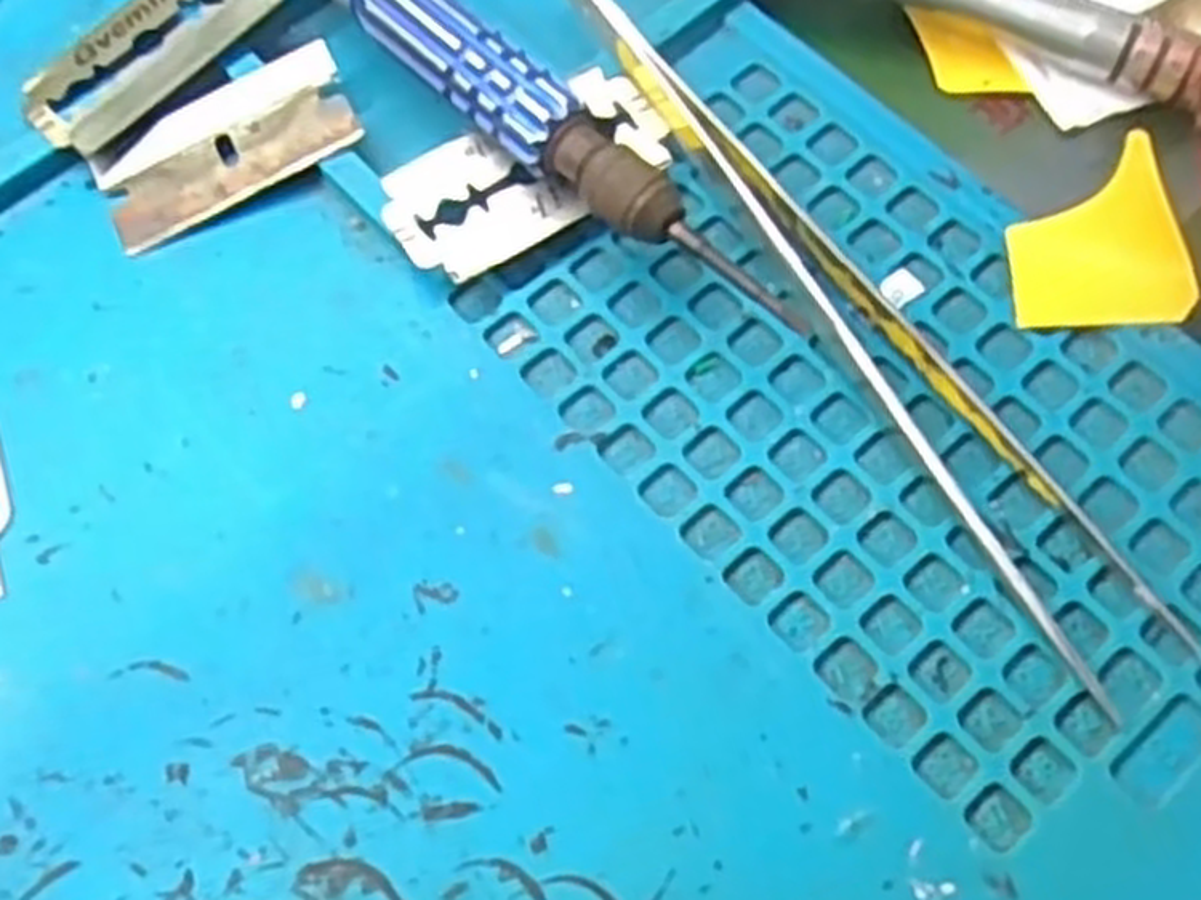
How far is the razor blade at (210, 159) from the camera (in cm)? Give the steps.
Opposite edges: (113, 223), (347, 99)
True size ~ 3.9 cm
Apparent size = sqrt((347 - 113)**2 + (223 - 99)**2) = 265 px
Focal length ~ 1220 px
Depth = focal length * true size / apparent size = 1220 * 3.9 / 265 = 18.0 cm
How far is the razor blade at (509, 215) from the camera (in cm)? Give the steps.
Opposite edges: (397, 242), (655, 109)
True size ~ 4.2 cm
Apparent size = sqrt((655 - 397)**2 + (242 - 109)**2) = 290 px
Depth = focal length * true size / apparent size = 1220 * 4.2 / 290 = 17.7 cm
